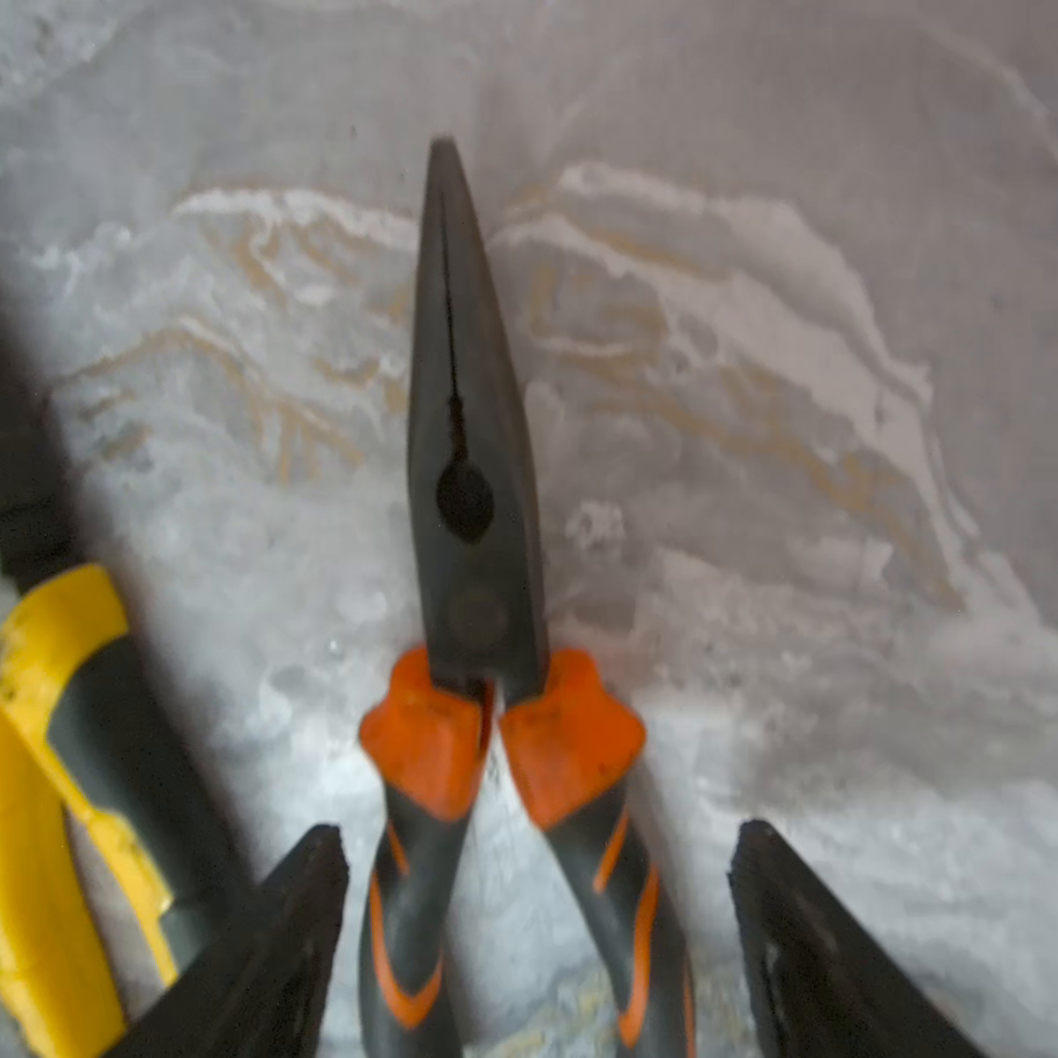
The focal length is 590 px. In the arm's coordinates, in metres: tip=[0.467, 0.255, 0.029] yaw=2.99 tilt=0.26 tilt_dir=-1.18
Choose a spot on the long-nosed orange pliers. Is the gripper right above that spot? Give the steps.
Long-nosed orange pliers: pixel (473, 458)
Where the gripper would land: (550, 860)
Error right in the image ≈ -0.010 m
Error up in the image ≈ 0.061 m
Image right, in the arm's axes = (cos(yaw), sin(yaw)) = (cos(2.99), sin(2.99)) = (-0.989, 0.151)
Image up, in the arm's axes = (-sin(yaw), cos(yaw)) = (-0.151, -0.989)
Move = error right * image right + error up * image up = -0.010 * (-0.989, 0.151) + 0.061 * (-0.151, -0.989) = (0.001, -0.062) m
Target = tip + move = (0.467, 0.255) + (0.001, -0.062) = (0.468, 0.193) m
Length of the move = sqrt(0.001^2 + (-0.062)^2) = 0.062 m
Lined up (within 0.02 m)? 0.062 >= 0.02, so no
